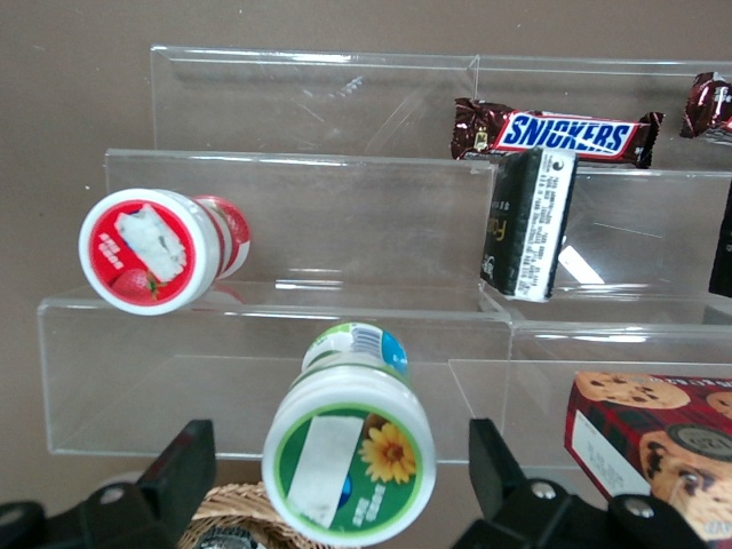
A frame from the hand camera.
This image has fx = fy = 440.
Report the depth value at the point at <303, 392>. Use a full sentence.
Along the camera's viewing axis, the point at <303, 392> is 13.8 cm out.
Say which is nearer to the lens: the point at <532, 61> or the point at <452, 329>. Use a full sentence.
Comparing how far the point at <532, 61> and the point at <452, 329> are from the camera, the nearer is the point at <452, 329>.
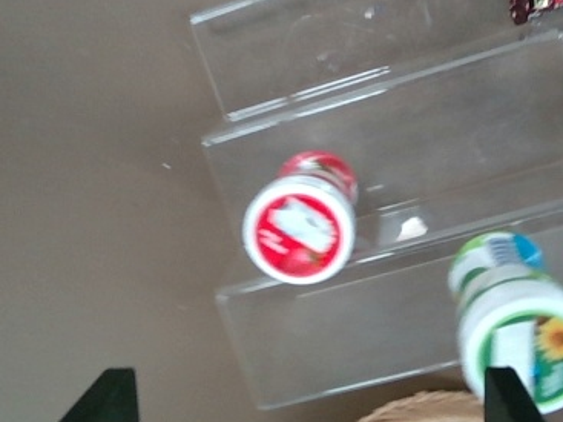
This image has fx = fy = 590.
Report the depth value at the point at <40, 353>. Use a full sentence.
Along the camera's viewing axis, the point at <40, 353> is 56.6 cm out.
Say which is nearer to the lens: the point at <359, 161> or the point at <283, 223>. Use a full sentence.
Comparing how far the point at <359, 161> and the point at <283, 223> are from the camera, the nearer is the point at <283, 223>.
